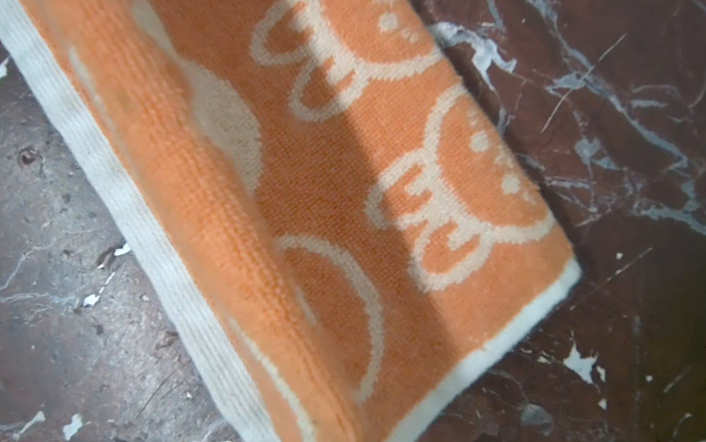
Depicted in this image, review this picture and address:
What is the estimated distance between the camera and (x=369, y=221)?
0.441 ft

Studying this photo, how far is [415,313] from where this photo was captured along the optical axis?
0.430 ft

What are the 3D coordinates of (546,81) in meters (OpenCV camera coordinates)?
(0.068, -0.046, 0.160)

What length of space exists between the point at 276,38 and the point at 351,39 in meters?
0.02

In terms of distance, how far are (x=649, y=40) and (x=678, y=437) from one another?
0.13 meters

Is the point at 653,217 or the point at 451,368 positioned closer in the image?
the point at 451,368

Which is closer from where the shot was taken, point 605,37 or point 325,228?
point 325,228

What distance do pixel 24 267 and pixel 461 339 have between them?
0.486 feet

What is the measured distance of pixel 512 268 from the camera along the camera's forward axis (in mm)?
132

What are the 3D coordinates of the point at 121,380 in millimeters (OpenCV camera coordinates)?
(-79, 51, 153)

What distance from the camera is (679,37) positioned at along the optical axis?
0.528ft

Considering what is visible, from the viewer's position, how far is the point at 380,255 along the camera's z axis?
5.24 inches

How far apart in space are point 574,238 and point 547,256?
3.1 centimetres

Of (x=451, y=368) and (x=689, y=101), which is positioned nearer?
(x=451, y=368)

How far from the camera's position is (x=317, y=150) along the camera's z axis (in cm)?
13.7

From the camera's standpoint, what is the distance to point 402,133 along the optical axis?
5.39 inches

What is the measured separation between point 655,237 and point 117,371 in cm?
19.2

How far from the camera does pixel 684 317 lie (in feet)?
0.51

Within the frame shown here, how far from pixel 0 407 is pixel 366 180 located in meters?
0.14

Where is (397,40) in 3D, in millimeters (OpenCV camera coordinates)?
(14, -52, 139)

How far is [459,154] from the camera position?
0.14 meters
